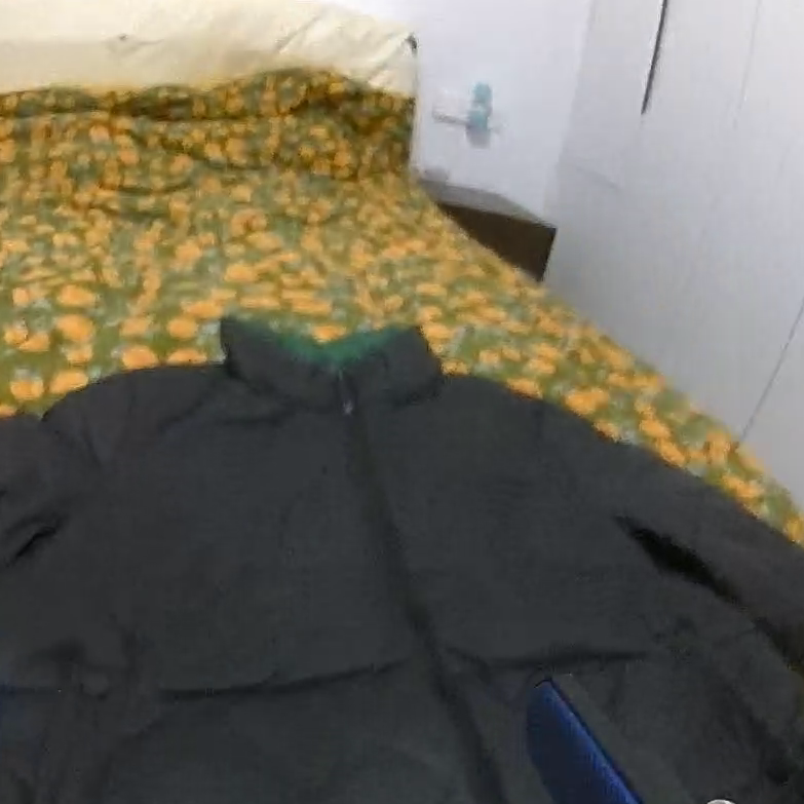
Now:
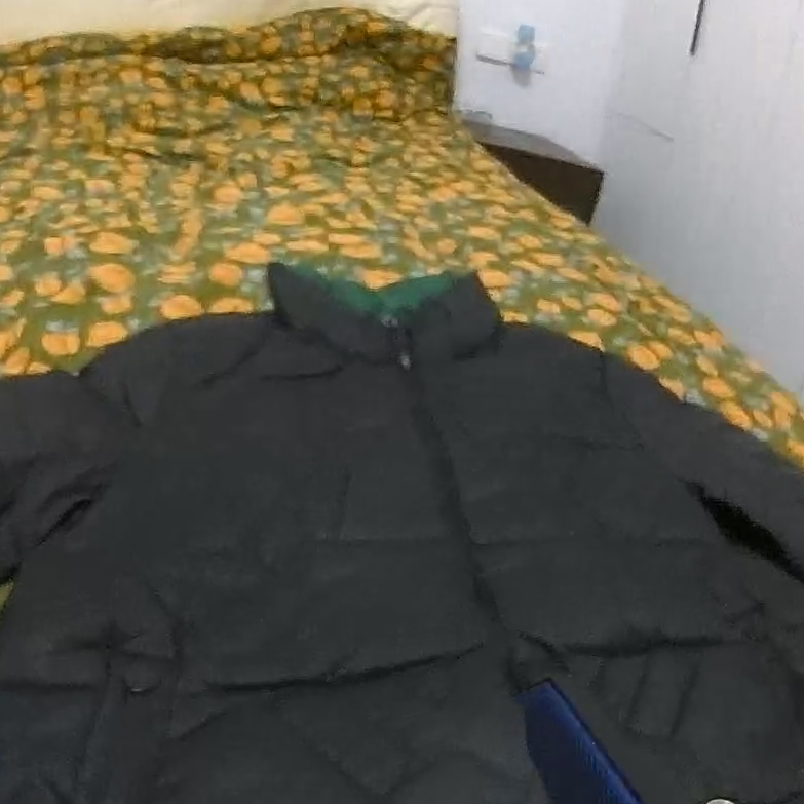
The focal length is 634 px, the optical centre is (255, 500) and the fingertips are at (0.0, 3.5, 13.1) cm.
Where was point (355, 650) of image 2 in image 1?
[294, 662]
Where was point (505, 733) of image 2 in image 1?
[434, 736]
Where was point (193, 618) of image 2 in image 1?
[145, 634]
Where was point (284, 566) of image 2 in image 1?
[230, 588]
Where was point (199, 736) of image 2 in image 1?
[149, 736]
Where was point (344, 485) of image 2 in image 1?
[287, 518]
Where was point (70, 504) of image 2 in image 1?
[33, 533]
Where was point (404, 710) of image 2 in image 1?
[337, 714]
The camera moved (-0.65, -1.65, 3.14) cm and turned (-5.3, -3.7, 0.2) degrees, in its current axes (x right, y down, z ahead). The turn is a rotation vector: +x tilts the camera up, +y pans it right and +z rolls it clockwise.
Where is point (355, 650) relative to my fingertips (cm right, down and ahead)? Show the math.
In image 1: (294, 662)
Lens distortion: small
Without the rotation = (294, 662) rotated by (5.3, 3.7, -0.2) degrees = (335, 601)
Parallax in y = 601 - 650 = -49 px
Pixels from centre = 601 - 500 = 101 px
Depth = (focal length * move down - pixels from centre * move ahead) / parallax = (634 * (-1.65) - 101 * 3.14) / (-49) = (-1046.1 - 317.14) / (-49) = -1363.24 / (-49) = 27.8 cm
Right of the camera: about 4.6 cm
Down from the camera: about 6.8 cm
Offset = (right, down, depth) - fingertips = (4.6, 6.8, 27.8) - (0.0, 3.5, 13.1) = (4.6, 3.3, 14.7) cm
If I closed now, would that point be between the fingertips? no
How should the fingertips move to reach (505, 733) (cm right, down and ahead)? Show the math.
In image 1: (434, 736)
Lens distortion: too large to triangulate
Depth: about 24.8 cm
Right of the camera: about 10.9 cm
Down from the camera: about 10.2 cm
Offset = (right, down, depth) - fingertips = (10.9, 10.2, 24.8) - (0.0, 3.5, 13.1) = (10.9, 6.7, 11.7) cm
If I closed now, would that point be between the fingertips? no
